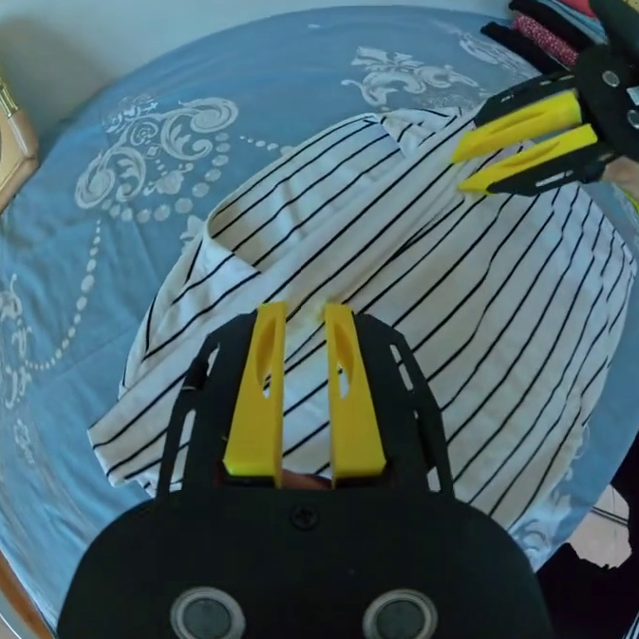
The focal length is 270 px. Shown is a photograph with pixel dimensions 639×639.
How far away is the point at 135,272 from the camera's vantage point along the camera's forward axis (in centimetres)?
27.4

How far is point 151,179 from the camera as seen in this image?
12.04 inches

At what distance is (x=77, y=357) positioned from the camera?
24.6 cm

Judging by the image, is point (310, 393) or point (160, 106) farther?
point (160, 106)

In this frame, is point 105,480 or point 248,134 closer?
point 105,480

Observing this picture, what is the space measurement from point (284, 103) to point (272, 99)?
2.7 cm

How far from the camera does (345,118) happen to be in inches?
12.76

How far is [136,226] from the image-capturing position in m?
0.29

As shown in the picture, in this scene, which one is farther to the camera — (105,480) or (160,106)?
(160,106)

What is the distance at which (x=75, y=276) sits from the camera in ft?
0.89

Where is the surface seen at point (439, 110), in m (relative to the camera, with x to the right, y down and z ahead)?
(0.198, -0.335, 0.326)

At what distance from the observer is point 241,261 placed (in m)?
0.26

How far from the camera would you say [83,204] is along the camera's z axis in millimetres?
297

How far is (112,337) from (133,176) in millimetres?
250

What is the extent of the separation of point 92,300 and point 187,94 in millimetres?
412

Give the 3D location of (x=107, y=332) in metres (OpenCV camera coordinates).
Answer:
(-0.252, 0.017, 0.256)

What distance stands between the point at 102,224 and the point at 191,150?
0.563 ft

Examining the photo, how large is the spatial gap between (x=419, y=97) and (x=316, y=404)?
495mm

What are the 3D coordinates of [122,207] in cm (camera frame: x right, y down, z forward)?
(-28.0, -16.0, 29.5)

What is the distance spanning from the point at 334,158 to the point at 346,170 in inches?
1.05

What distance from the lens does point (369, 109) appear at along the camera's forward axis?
0.33m
